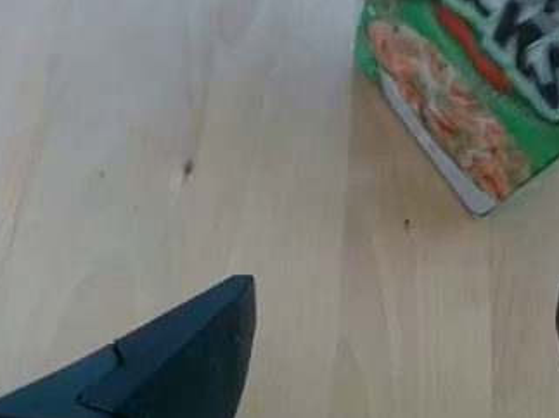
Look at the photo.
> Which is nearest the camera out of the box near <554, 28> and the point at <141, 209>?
The box near <554, 28> is in front.
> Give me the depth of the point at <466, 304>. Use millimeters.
Approximately 169 millimeters.
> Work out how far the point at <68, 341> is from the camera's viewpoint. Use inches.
It's about 6.3 inches away.
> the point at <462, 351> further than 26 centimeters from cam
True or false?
False.
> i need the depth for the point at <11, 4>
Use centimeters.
The camera is 19.1 centimeters from the point at <11, 4>.
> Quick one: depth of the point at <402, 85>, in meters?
Looks like 0.174 meters.
